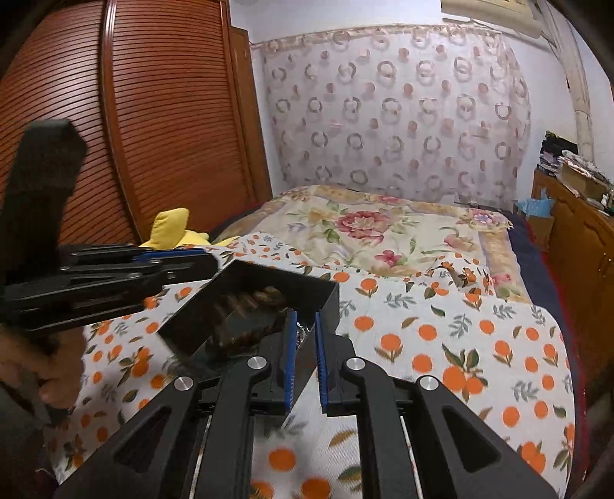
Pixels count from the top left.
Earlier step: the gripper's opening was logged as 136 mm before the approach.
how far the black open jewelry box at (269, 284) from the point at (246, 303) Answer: It's about 45 millimetres.
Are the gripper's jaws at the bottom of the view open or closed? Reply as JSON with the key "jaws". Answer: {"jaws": "open"}
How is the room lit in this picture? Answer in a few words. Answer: Soft daylight, mostly from the window
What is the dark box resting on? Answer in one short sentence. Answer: The dark box is resting on a white cloth with an orange fruit and leaf print.
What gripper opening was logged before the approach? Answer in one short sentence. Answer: The logged gripper opening was 136 mm.
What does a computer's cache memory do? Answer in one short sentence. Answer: It keeps frequently used data close to the processor so it can be reached faster.
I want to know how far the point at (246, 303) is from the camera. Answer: The depth is 273 millimetres.
